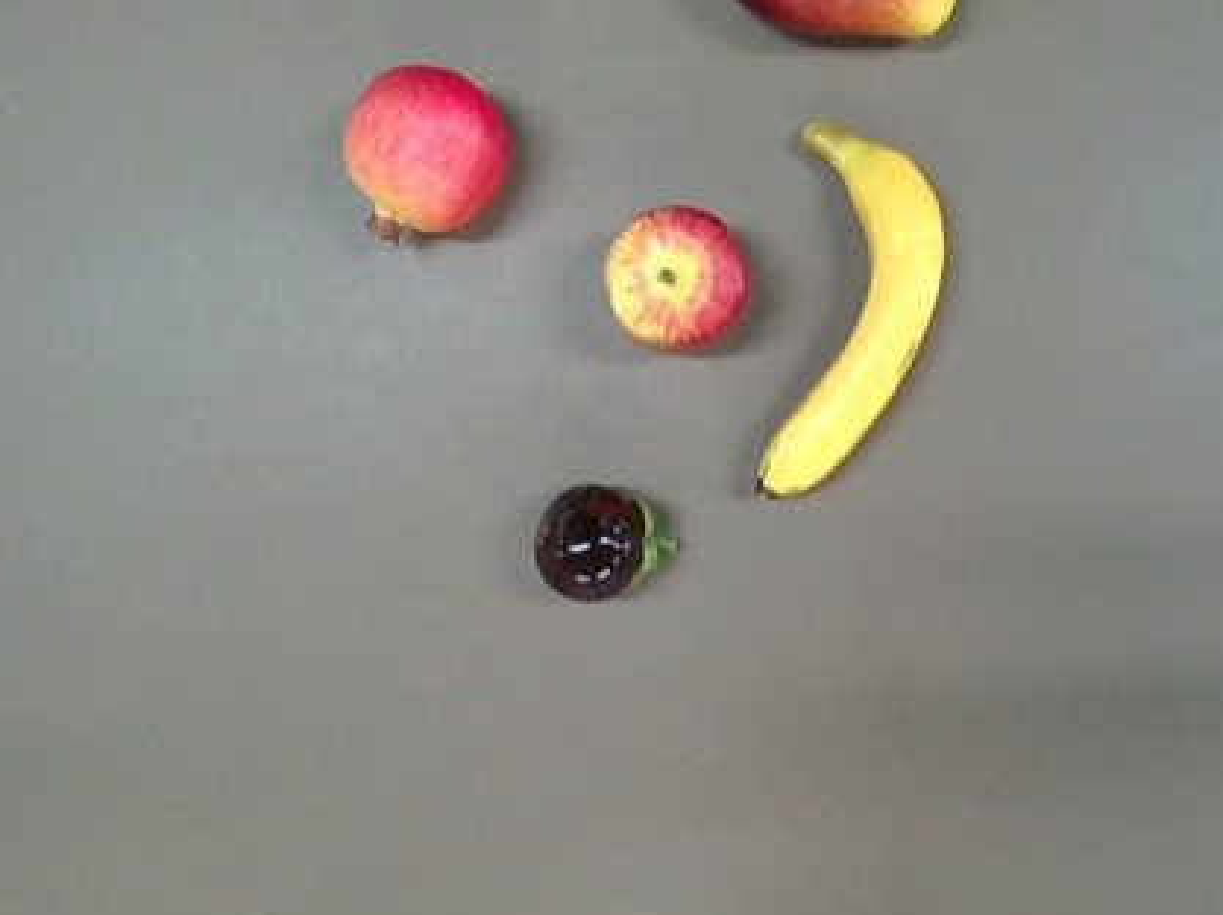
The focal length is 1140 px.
Should a gripper that must stay clear of the apple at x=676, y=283 avoid moving right from the banana, as seen by the camera?
Answer:
No
Of the banana and the apple, how many sit further left in the photo than the apple: none or one?
Answer:
None
